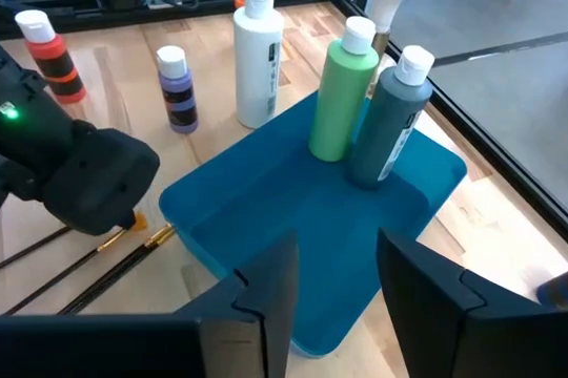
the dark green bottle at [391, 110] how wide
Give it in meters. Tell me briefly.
Somewhere near 0.047 metres.
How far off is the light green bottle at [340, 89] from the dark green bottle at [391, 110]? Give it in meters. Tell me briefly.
Just about 0.057 metres.
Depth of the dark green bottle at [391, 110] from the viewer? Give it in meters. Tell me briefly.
The camera is 0.308 metres from the dark green bottle at [391, 110].
